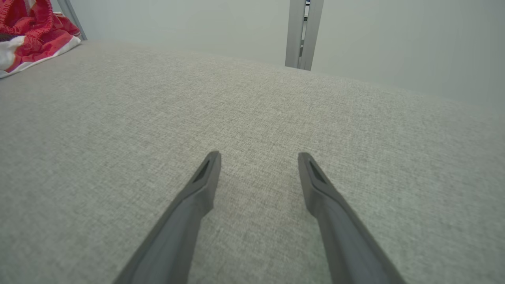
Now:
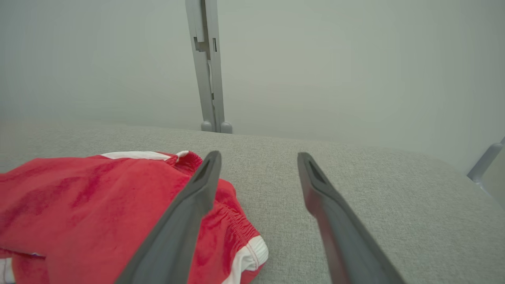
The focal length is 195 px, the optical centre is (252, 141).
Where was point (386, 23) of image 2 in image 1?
out of view
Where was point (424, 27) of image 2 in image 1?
out of view
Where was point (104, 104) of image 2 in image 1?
[183, 41]
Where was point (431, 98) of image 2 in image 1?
out of view
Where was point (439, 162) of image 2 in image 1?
out of view
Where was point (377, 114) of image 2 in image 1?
out of view
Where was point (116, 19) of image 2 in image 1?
out of view
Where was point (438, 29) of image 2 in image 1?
out of view
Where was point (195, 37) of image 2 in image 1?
out of view
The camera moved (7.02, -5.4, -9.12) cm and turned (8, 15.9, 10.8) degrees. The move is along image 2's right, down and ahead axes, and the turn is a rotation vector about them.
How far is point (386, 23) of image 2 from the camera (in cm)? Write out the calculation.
In image 1: out of view, so can't triangulate
Depth ≈ 46.5 cm
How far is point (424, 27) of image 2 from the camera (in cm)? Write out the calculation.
In image 1: out of view, so can't triangulate
Depth ≈ 45.7 cm
